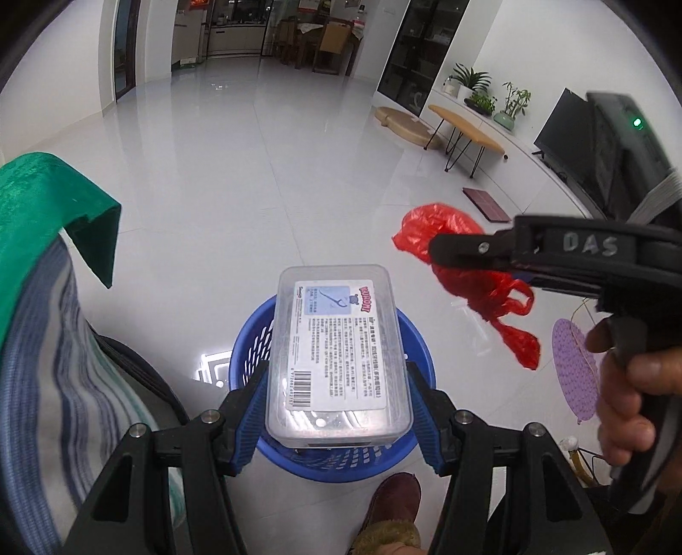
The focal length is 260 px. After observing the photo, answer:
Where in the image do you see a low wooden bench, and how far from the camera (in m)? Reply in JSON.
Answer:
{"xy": [465, 124], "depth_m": 1.201}

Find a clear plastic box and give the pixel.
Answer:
(337, 354)

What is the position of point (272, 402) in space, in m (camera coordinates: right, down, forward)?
(-0.025, 0.042, 0.095)

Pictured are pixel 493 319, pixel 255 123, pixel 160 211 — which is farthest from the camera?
pixel 255 123

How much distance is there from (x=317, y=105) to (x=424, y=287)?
1614 mm

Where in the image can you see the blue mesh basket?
[256, 354]

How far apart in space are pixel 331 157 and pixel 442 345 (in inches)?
35.84

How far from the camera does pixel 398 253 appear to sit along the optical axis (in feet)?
2.644

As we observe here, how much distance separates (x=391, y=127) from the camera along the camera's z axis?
1.506 m

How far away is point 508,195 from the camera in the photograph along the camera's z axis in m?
1.227

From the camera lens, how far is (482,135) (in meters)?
1.157

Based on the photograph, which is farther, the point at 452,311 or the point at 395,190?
the point at 395,190

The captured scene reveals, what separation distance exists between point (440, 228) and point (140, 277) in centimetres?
70.7

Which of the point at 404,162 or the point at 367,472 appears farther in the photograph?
the point at 404,162

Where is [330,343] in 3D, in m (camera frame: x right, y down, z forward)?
(-0.002, 0.020, 0.109)

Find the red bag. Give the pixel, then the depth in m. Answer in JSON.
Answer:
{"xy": [465, 273], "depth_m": 0.136}

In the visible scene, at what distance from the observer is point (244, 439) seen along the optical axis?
0.233ft

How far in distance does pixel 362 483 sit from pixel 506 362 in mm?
569

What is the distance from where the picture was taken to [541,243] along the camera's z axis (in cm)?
7.3

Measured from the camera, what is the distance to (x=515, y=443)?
6.0cm

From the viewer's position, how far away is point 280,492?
0.387 m
